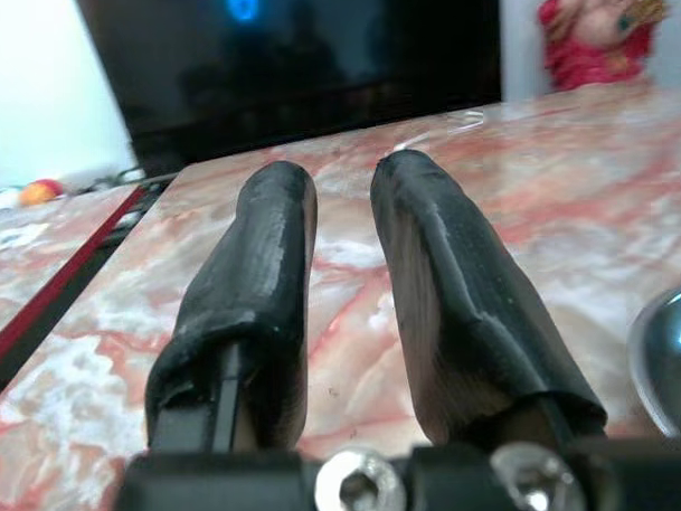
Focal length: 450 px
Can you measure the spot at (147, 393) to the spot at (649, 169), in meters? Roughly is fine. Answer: 0.60 m
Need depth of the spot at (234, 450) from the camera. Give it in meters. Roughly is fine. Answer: 0.06 m
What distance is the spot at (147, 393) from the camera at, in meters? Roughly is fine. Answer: 0.07 m
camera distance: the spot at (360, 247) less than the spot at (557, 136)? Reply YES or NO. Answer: YES
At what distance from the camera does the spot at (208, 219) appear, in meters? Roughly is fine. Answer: 0.65 m
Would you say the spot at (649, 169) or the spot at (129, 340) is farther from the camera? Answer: the spot at (649, 169)
